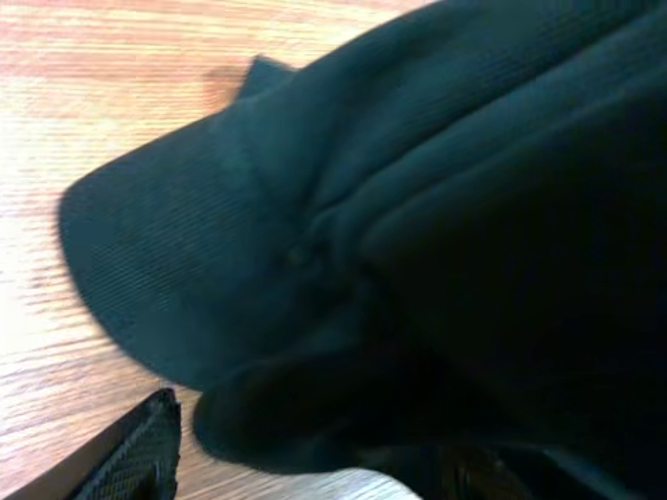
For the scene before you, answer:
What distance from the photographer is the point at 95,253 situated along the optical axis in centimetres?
14.9

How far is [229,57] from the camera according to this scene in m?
0.197

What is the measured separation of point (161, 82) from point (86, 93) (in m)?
0.029

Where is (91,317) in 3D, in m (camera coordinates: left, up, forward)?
(0.086, -0.024, 0.155)

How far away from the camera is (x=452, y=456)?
0.087 metres

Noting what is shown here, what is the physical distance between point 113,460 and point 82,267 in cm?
10.6

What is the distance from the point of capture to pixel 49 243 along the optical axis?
0.152 m

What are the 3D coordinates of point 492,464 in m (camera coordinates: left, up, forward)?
(-0.024, -0.033, 0.070)

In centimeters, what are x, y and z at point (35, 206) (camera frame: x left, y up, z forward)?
(10.4, 1.5, 15.1)

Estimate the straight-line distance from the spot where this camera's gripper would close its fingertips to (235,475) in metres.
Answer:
0.098

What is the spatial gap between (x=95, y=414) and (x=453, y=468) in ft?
0.406

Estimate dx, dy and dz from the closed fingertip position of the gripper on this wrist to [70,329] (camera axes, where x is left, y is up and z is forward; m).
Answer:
(0.086, 0.006, 0.056)

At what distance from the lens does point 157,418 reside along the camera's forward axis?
0.080 metres

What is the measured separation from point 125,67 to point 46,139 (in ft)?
0.139

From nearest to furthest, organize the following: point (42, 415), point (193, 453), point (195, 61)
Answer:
point (42, 415)
point (193, 453)
point (195, 61)

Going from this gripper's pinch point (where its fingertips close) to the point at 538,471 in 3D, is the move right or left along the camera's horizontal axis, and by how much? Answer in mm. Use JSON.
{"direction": "right", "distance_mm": 33}

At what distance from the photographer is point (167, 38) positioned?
7.24 inches

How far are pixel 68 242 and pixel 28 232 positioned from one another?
1.3cm

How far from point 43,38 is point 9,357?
115mm

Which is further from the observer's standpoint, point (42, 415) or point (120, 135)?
point (120, 135)

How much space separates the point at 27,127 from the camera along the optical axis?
6.04 inches

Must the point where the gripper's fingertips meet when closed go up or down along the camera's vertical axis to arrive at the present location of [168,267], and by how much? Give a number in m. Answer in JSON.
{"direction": "up", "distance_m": 0.029}

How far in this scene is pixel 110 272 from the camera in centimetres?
14.8

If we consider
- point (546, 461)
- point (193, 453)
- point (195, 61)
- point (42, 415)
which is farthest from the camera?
point (195, 61)

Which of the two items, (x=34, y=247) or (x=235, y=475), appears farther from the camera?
(x=235, y=475)

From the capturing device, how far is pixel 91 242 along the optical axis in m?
0.150

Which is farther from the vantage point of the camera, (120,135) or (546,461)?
(120,135)
